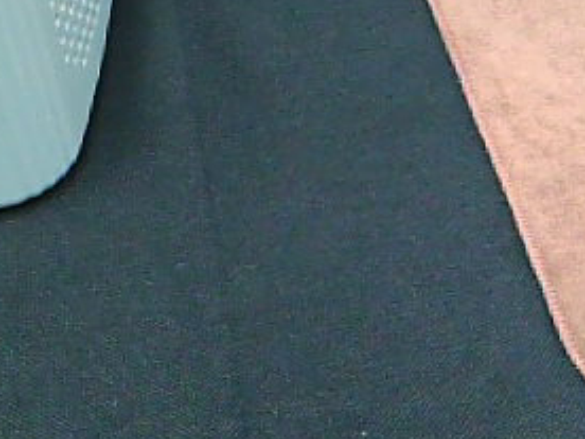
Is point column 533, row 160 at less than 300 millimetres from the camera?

no

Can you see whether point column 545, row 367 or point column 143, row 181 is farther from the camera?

point column 143, row 181

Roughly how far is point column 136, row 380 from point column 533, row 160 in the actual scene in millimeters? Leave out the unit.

207

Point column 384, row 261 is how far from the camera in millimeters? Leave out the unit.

451

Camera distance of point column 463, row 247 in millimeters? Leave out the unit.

455

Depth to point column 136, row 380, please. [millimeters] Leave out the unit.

419

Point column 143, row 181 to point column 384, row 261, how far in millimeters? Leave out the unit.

122

